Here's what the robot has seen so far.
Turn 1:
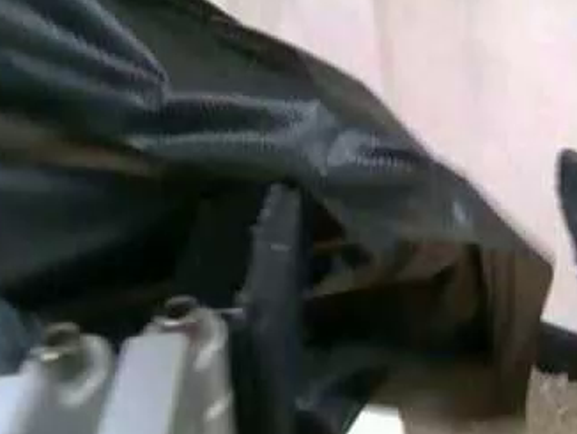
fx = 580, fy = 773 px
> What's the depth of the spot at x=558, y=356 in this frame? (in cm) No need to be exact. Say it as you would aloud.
Fifty-three centimetres.
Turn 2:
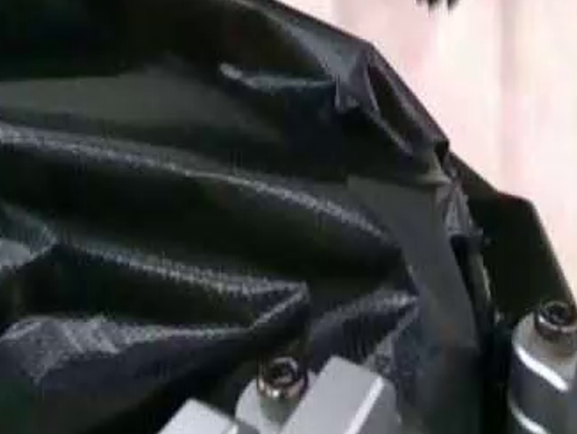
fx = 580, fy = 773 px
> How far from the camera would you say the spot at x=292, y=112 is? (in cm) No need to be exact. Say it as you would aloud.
Fourteen centimetres.
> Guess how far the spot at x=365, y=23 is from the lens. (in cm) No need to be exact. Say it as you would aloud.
Forty-four centimetres.
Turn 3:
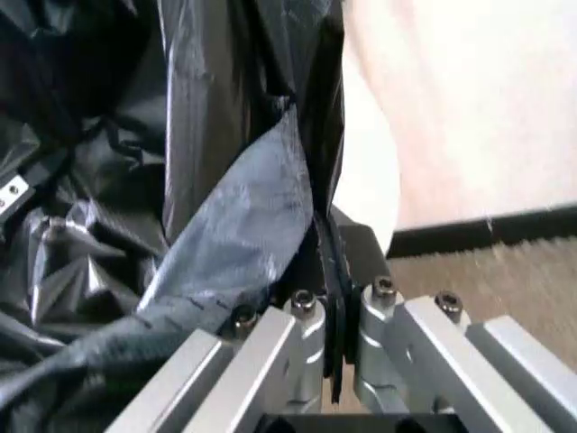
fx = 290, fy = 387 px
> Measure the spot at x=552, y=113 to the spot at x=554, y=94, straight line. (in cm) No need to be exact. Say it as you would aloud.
Two centimetres.
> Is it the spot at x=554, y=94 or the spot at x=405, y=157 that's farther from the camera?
The spot at x=405, y=157.
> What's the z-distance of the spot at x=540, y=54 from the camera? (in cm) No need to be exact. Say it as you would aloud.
Thirty-four centimetres.
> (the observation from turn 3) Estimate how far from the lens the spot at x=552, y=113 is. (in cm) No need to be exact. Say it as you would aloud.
Thirty-six centimetres.
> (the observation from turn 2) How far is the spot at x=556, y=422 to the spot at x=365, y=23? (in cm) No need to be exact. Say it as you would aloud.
Thirty-seven centimetres.
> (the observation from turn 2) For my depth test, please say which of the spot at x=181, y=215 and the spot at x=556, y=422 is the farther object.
The spot at x=181, y=215.
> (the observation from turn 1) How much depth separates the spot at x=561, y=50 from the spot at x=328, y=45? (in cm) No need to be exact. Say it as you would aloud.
Ten centimetres.
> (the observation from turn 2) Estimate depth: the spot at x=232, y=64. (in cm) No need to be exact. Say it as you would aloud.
Fourteen centimetres.
